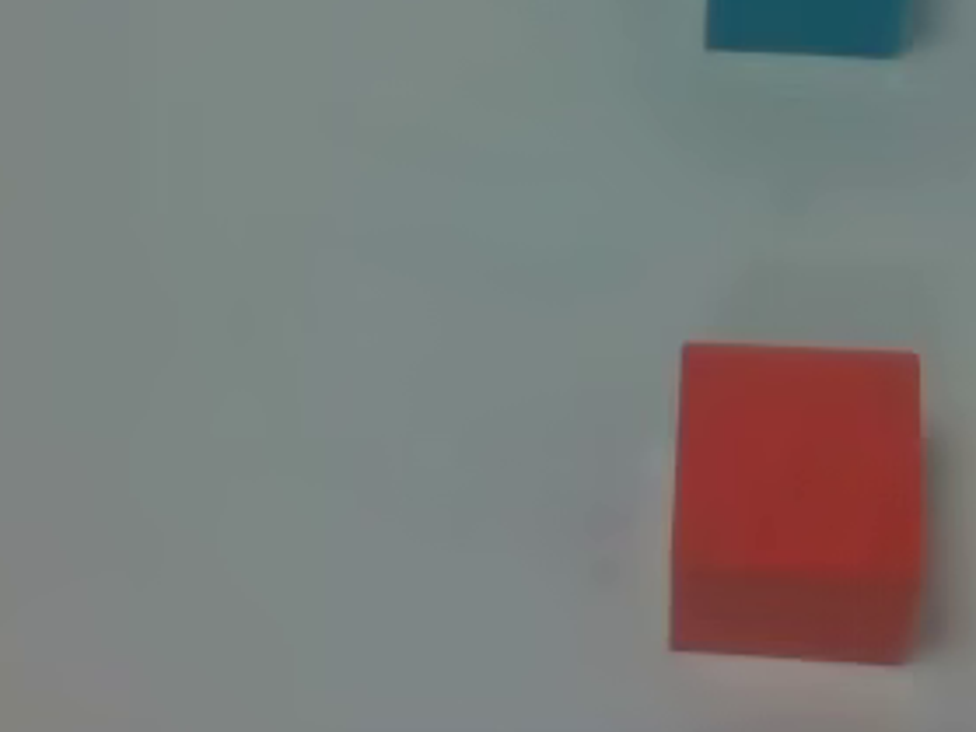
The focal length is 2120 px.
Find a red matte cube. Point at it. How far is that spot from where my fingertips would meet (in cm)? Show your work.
Where the fingertips would meet: pixel (628, 691), depth ≈ 12.0 cm
Red matte cube: pixel (799, 523), depth ≈ 34.3 cm
Forward = object depth − fingertip depth = 34.3 − 12.0 = 22.3 cm
Right of the fingertips ≈ 3.2 cm
Down from the fingertips ≈ 2.9 cm
Total distance = √(forward² + right² + down²) = √(22.3² + 3.2² + 2.9²) = 22.7 cm
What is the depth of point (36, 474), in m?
0.384
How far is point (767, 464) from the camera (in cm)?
34.8
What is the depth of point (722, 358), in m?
0.360
